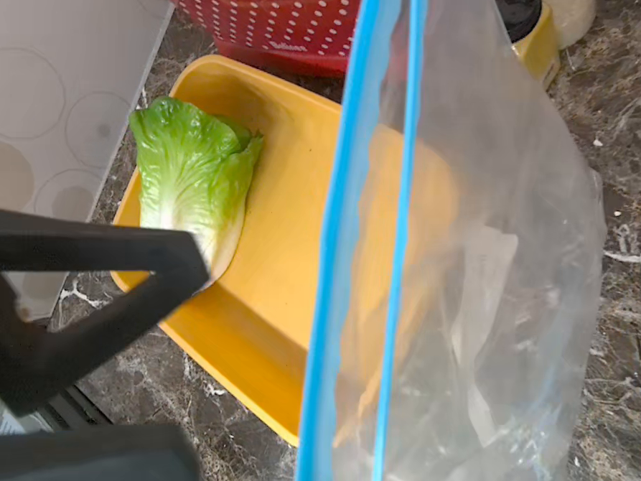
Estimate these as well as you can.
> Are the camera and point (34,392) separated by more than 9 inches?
no
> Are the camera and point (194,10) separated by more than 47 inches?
no
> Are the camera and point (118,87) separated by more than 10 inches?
yes
